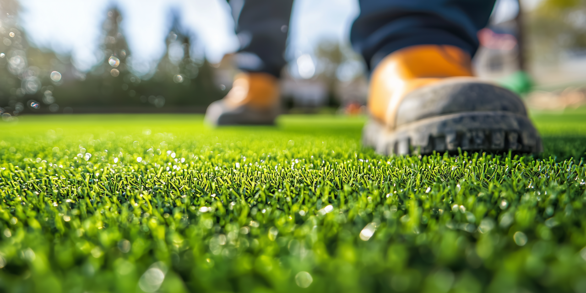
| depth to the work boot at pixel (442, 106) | 12.6 inches |
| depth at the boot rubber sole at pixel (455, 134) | 12.1 inches |
